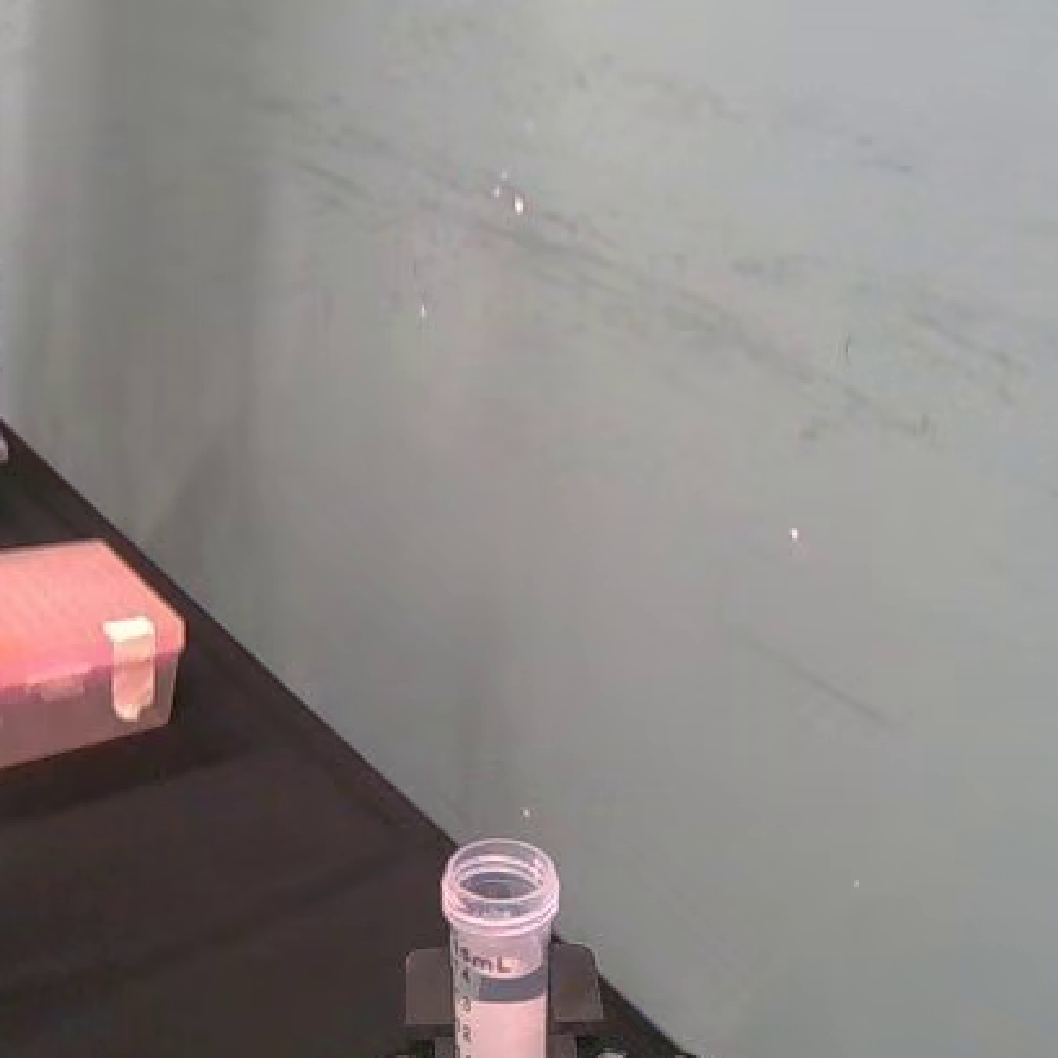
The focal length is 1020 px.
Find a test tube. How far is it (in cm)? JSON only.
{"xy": [505, 971], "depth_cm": 14.5}
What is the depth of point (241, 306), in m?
1.064
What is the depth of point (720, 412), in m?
0.701
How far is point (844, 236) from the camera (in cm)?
61.7
